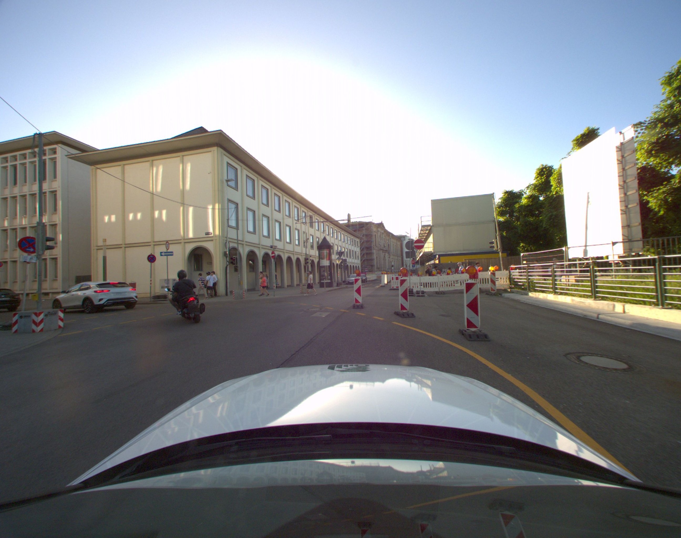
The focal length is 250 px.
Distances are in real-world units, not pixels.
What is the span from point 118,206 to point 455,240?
99.8ft

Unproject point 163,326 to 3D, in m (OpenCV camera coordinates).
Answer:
(-5.47, 1.75, 7.67)

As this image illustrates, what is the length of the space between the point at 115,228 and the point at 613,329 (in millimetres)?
29139

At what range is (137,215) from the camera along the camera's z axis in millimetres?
20237

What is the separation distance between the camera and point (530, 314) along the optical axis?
7839 millimetres

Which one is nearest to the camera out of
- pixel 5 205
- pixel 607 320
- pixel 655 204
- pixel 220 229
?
pixel 607 320

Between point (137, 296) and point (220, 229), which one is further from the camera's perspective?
point (220, 229)

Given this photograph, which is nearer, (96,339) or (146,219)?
(96,339)

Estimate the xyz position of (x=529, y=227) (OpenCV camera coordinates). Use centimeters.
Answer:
(1693, -367, 2339)

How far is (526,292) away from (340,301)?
343 inches

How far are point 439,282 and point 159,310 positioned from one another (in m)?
14.7

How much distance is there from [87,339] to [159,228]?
53.3 ft

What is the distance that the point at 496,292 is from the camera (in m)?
13.6

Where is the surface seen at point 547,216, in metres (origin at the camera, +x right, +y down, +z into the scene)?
(14.52, -3.62, 18.25)

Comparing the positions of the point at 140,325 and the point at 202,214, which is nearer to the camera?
the point at 140,325

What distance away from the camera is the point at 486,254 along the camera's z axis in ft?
76.0

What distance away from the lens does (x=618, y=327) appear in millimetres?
5800

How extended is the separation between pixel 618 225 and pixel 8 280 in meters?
48.1

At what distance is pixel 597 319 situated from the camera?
266 inches

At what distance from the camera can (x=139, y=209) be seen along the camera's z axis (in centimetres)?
2019

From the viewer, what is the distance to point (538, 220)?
2376 centimetres

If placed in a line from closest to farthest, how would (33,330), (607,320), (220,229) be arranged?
(607,320), (33,330), (220,229)

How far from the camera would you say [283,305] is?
11.5m
